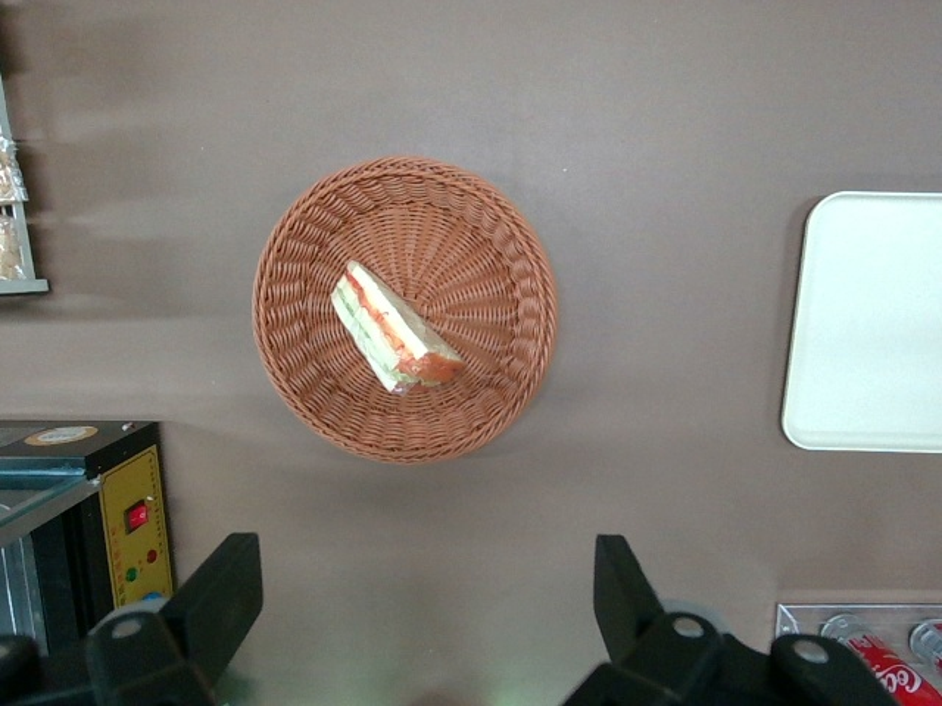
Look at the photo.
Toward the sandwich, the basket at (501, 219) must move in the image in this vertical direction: down.
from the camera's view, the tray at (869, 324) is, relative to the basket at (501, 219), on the right.
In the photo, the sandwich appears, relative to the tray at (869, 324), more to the left.
